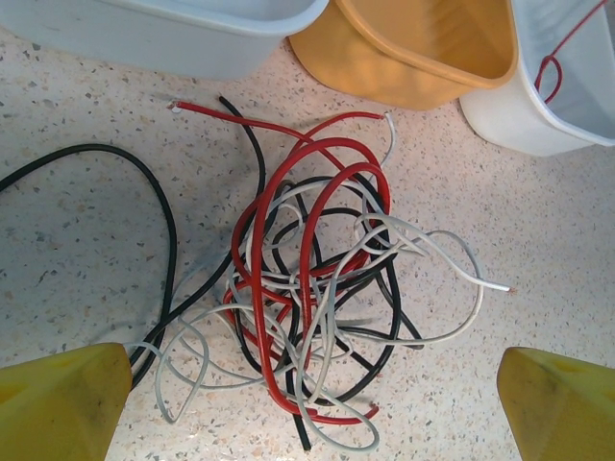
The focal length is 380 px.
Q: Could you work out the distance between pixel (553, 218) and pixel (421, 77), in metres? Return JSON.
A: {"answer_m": 0.242}
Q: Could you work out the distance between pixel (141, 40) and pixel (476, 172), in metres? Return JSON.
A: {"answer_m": 0.269}
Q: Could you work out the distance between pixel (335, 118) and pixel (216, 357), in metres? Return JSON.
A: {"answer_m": 0.163}
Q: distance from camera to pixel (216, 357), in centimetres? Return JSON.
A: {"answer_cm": 18.3}
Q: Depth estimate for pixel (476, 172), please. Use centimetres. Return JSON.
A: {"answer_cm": 31.6}
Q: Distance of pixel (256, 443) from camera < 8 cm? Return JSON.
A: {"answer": false}
